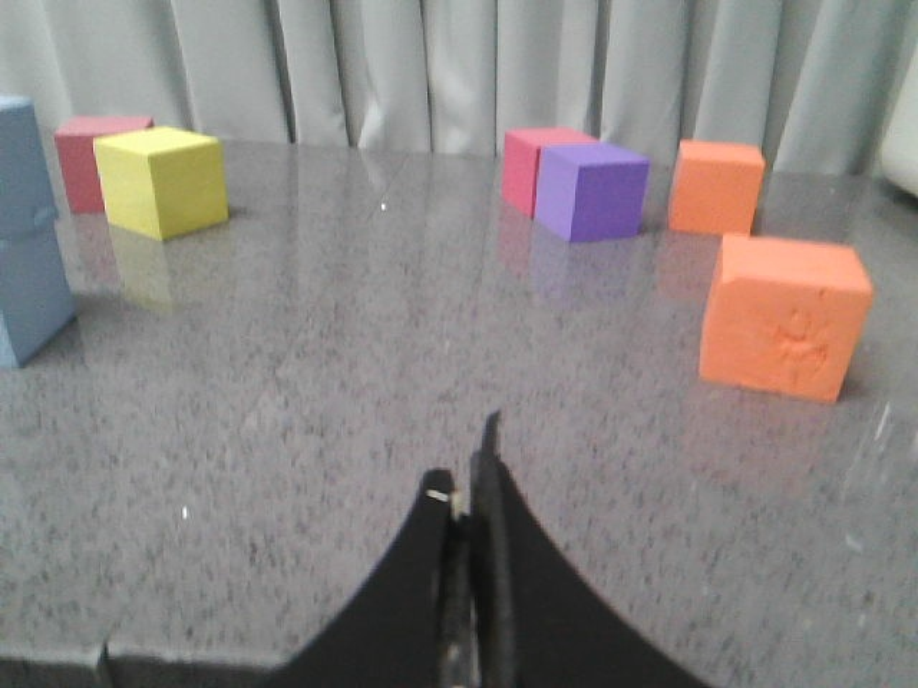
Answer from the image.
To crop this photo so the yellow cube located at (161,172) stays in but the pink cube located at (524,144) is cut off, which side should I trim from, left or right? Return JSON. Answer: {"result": "right"}
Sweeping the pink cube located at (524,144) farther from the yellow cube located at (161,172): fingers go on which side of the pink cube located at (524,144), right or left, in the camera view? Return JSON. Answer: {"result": "left"}
